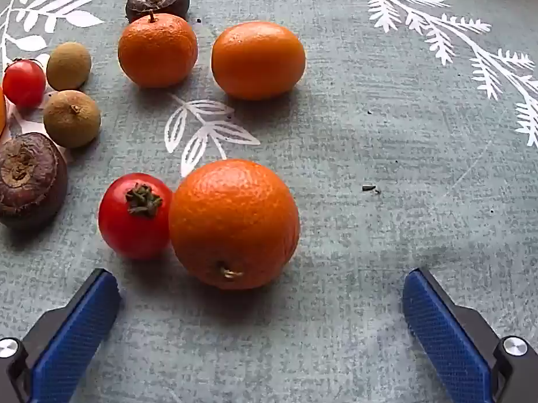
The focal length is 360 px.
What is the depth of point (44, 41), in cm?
21.0
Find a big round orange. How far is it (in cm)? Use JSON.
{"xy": [233, 219], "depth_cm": 9.1}
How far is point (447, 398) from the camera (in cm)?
8.2
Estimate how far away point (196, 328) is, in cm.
10.3
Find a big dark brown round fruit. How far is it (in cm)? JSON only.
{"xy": [25, 174], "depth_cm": 12.0}
